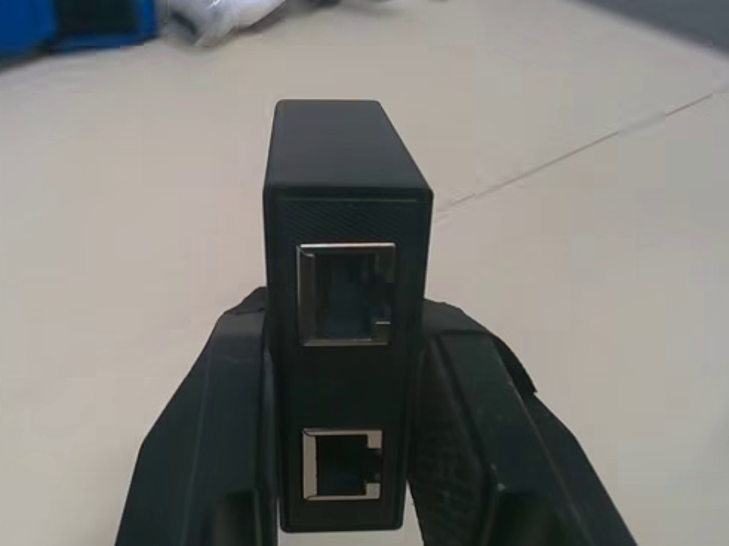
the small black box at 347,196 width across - 1.9 centimeters
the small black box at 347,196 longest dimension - 7.2 centimeters
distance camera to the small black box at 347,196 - 6.9 centimeters
